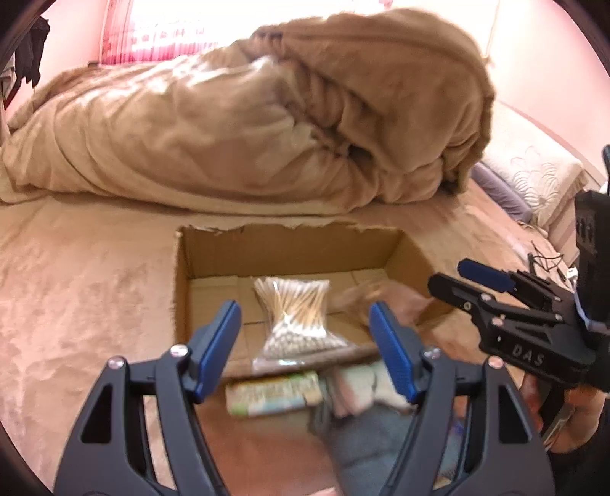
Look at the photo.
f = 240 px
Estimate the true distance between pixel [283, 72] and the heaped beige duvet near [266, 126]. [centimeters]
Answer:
9.7
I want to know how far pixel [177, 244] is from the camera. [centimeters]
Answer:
16.7
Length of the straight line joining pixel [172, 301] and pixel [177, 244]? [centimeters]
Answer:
5.1
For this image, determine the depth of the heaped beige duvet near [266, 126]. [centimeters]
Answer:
27.0
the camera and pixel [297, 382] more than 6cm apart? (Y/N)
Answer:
Y
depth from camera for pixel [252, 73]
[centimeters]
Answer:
24.4
